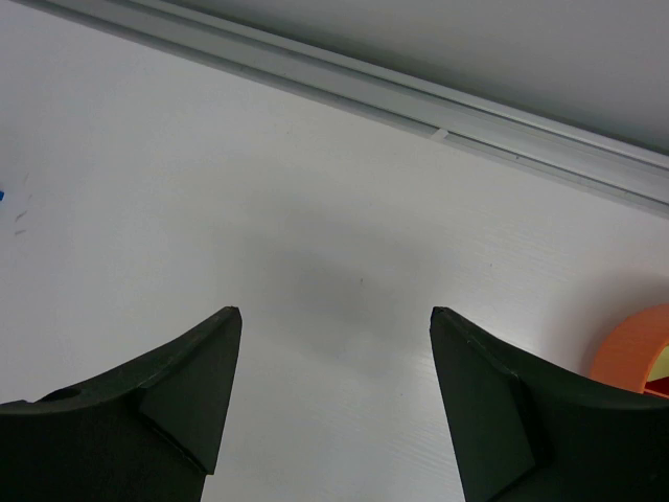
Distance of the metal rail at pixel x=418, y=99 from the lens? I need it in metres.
0.399
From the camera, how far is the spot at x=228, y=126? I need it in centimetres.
40.3
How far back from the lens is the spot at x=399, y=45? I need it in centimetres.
37.7
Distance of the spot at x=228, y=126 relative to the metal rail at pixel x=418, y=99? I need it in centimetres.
18.8
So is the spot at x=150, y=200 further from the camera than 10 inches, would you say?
Yes
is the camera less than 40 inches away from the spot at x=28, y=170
Yes
